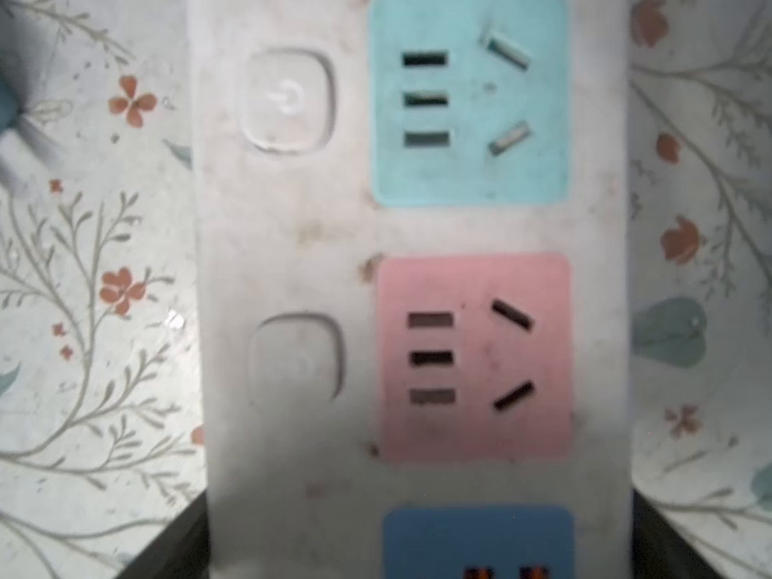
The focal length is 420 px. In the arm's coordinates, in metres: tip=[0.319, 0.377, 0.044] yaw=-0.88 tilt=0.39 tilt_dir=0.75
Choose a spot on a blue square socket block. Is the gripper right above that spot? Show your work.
Blue square socket block: at (469, 52)
Spot straight below the gripper: (419, 505)
Error right in the picture ~ 0.009 m
Error up in the picture ~ 0.086 m
Picture right, in the arm's axes = (cos(yaw), sin(yaw)) = (cos(-0.88), sin(-0.88)) = (0.637, -0.771)
Picture up, in the arm's axes = (-sin(yaw), cos(yaw)) = (0.771, 0.637)
Move = error right * picture right + error up * picture up = 0.009 * (0.637, -0.771) + 0.086 * (0.771, 0.637) = (0.072, 0.048) m
Goal = tip + move = (0.319, 0.377) + (0.072, 0.048) = (0.391, 0.425) m
Distance to move = sqrt(0.072**2 + 0.048**2) = 0.087 m
Lined up (within 0.02 m)? 0.087 >= 0.02, so no
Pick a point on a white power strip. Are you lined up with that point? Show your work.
White power strip: at (410, 74)
Spot straight below the gripper: (419, 505)
Error right in the picture ~ -0.001 m
Error up in the picture ~ 0.082 m
Picture right, in the arm's axes = (cos(yaw), sin(yaw)) = (cos(-0.88), sin(-0.88)) = (0.637, -0.771)
Picture up, in the arm's axes = (-sin(yaw), cos(yaw)) = (0.771, 0.637)
Move = error right * picture right + error up * picture up = -0.001 * (0.637, -0.771) + 0.082 * (0.771, 0.637) = (0.063, 0.053) m
Goal = tip + move = (0.319, 0.377) + (0.063, 0.053) = (0.382, 0.430) m
Distance to move = sqrt(0.063**2 + 0.053**2) = 0.082 m
Lined up (within 0.02 m)? 0.082 >= 0.02, so no
